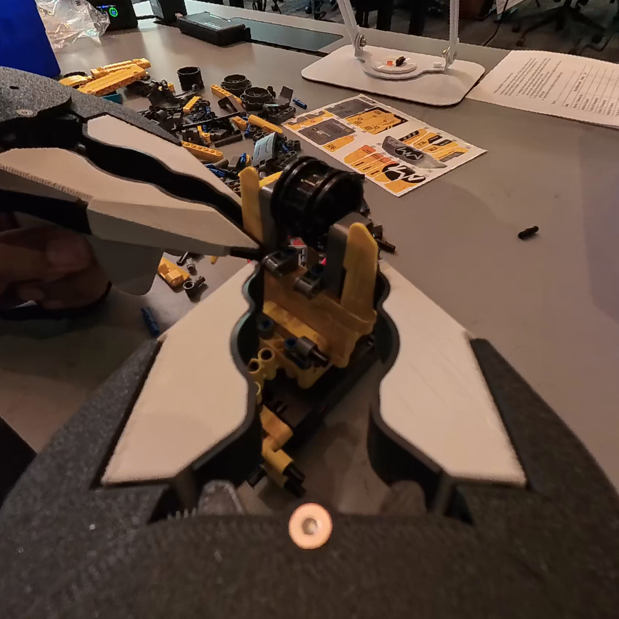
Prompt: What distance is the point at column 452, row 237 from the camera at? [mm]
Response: approx. 275 mm

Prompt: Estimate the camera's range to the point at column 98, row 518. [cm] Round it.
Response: approx. 6 cm

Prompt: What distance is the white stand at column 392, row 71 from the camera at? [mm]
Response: approx. 469 mm

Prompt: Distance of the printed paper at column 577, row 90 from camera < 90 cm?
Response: yes

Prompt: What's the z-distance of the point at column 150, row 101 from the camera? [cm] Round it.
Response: approx. 44 cm

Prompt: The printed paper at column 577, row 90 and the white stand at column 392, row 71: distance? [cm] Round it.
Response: approx. 24 cm

